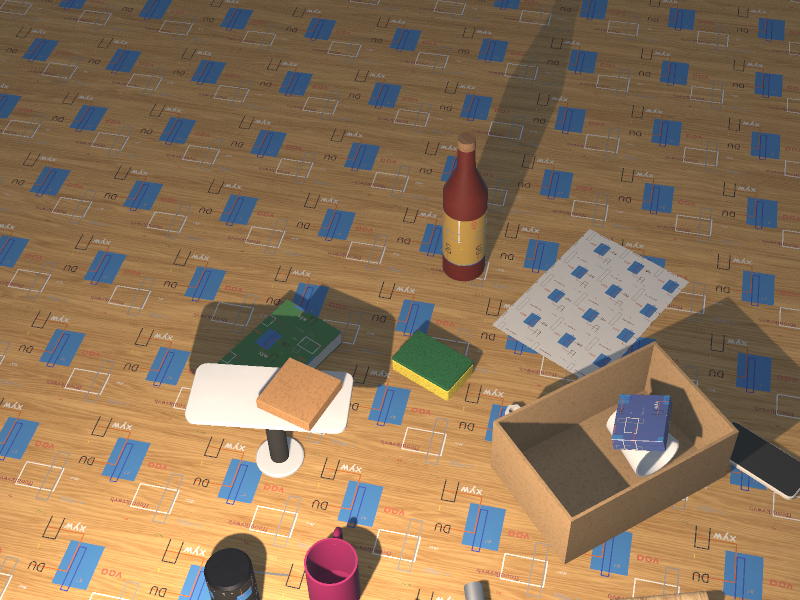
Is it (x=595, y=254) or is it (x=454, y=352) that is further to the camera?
(x=595, y=254)

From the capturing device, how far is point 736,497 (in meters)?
1.86

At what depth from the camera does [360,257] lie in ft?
7.24

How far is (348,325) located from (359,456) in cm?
27.2

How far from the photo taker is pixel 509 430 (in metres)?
1.85

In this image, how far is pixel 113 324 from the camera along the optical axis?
2.11 m

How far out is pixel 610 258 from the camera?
2.19 meters

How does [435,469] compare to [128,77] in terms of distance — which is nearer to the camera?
[435,469]

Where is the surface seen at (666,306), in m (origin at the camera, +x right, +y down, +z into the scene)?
(0.462, 0.011, 2.113)

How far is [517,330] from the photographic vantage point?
6.840 feet

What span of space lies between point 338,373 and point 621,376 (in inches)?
17.75

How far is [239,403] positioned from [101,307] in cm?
47.2

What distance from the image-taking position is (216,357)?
206.0cm

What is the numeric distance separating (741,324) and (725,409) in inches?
7.39

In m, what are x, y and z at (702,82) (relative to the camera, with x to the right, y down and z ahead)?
(0.624, -0.448, 2.513)

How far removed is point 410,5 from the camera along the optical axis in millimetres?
2712

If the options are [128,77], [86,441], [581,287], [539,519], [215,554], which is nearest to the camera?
[215,554]
